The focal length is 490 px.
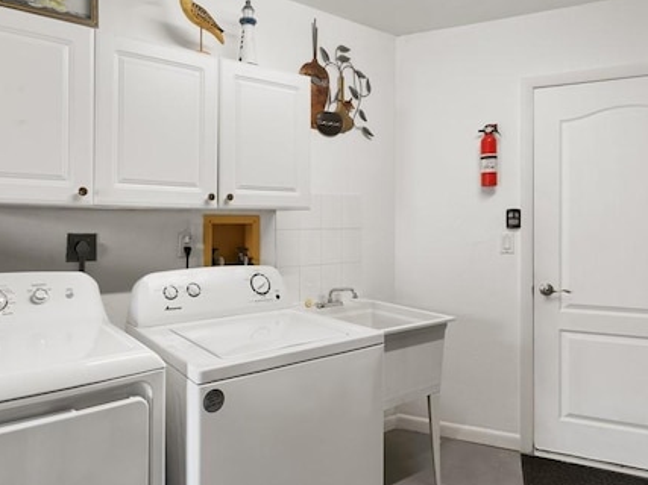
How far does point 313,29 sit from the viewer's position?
2.66 m

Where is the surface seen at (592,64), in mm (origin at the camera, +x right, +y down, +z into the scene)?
(1418, -952, 2697)

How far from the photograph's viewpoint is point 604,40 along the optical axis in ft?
8.74

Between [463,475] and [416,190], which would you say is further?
[416,190]

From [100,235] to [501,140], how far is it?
223cm

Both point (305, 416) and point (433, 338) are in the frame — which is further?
point (433, 338)

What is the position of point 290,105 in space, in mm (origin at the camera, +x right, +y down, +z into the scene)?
(-148, -594, 2085)

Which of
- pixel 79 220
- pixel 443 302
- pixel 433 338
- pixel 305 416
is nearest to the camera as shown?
pixel 305 416

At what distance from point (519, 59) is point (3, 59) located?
258 centimetres

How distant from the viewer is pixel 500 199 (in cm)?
292

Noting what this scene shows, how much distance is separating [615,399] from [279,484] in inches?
81.4

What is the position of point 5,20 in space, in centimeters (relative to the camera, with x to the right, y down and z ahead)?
(-94, -66, 135)

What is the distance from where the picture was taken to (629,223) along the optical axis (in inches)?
105

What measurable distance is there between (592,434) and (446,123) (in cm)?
189

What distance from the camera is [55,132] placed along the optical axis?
4.81ft

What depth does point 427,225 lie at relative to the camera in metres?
3.12

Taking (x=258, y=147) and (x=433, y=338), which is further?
(x=433, y=338)

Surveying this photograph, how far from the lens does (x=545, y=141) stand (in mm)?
2821

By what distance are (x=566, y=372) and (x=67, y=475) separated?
8.51ft

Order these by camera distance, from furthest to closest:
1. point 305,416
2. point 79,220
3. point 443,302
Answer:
point 443,302, point 79,220, point 305,416

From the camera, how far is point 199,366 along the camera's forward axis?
1337 millimetres

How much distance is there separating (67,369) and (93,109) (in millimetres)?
869

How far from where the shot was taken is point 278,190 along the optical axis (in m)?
2.08
